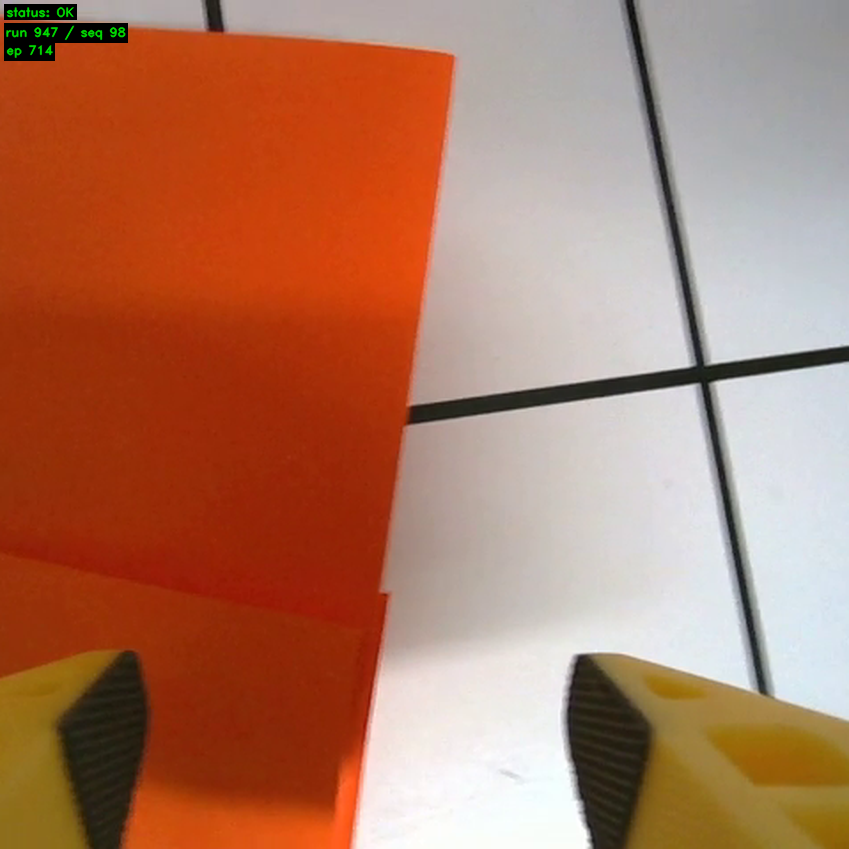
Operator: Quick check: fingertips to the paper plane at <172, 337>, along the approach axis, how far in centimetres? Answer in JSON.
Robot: {"answer_cm": 6.4}
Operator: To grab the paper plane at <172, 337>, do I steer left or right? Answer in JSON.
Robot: {"answer": "left"}
